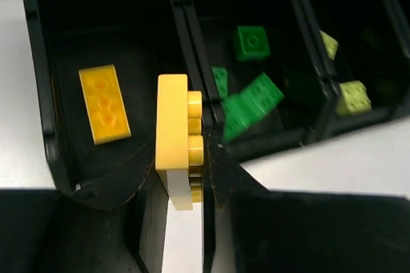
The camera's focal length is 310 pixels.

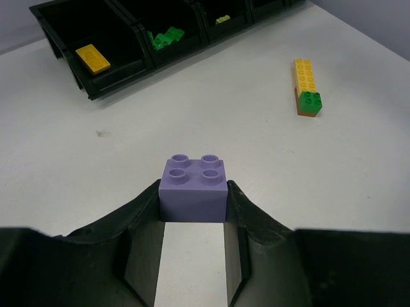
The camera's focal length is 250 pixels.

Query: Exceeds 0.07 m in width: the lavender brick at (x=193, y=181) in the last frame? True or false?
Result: false
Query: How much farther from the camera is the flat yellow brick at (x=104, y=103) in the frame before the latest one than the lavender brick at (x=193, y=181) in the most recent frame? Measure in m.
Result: 0.153 m
